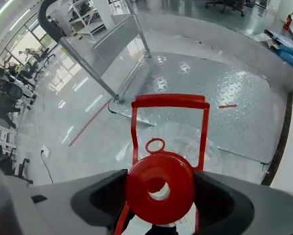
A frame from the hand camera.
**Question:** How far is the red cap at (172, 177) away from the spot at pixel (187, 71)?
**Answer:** 71.3 centimeters

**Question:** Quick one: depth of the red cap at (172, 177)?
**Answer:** 7.1 centimeters

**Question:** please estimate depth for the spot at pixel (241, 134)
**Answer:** 38.7 centimeters

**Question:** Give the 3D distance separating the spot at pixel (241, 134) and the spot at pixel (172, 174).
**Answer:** 56.6 centimeters

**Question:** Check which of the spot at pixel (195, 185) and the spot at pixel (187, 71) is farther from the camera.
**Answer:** the spot at pixel (187, 71)

